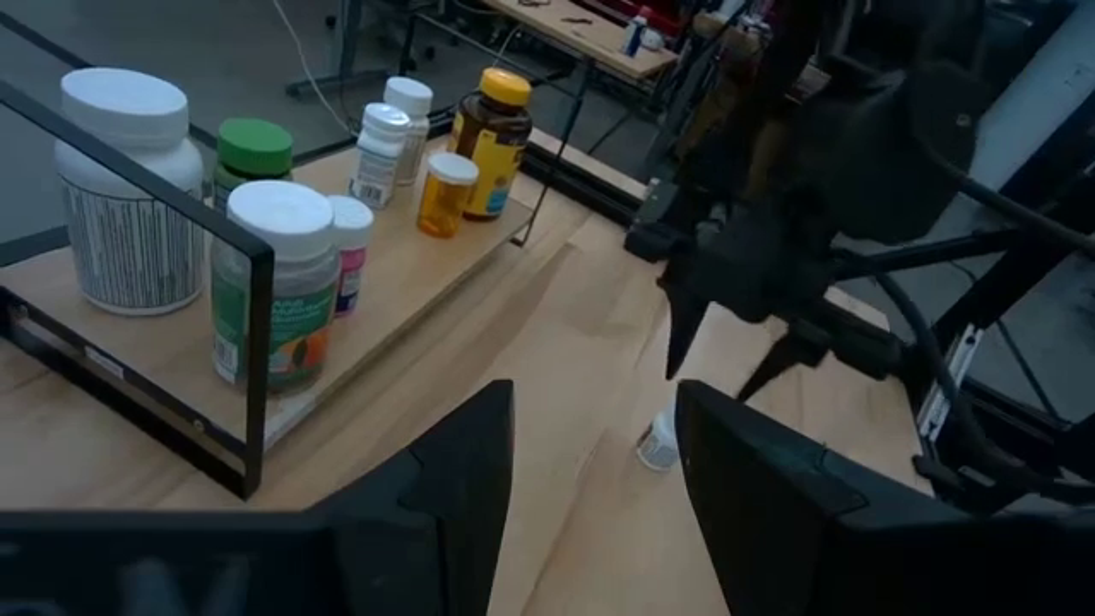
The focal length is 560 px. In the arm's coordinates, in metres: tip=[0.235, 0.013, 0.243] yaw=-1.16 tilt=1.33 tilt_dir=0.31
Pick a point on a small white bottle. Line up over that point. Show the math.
Small white bottle: pixel (385, 122)
Going straight down, the gripper lands: below the picture
Gap right in the picture ≈ -0.122 m
Gap up in the picture ≈ 0.413 m
Picture right, in the arm's axes = (cos(yaw), sin(yaw)) = (cos(-1.16), sin(-1.16)) = (0.399, -0.917)
Picture up, in the arm's axes = (-sin(yaw), cos(yaw)) = (0.917, 0.399)
Move = gap right * picture right + gap up * picture up = -0.122 * (0.399, -0.917) + 0.413 * (0.917, 0.399) = (0.330, 0.277) m
Goal = tip + move = (0.235, 0.013) + (0.330, 0.277) = (0.565, 0.290) m
Length of the move = sqrt(0.330^2 + 0.277^2) = 0.431 m
Lined up before moving (within 0.02 m)? 0.431 >= 0.02, so no
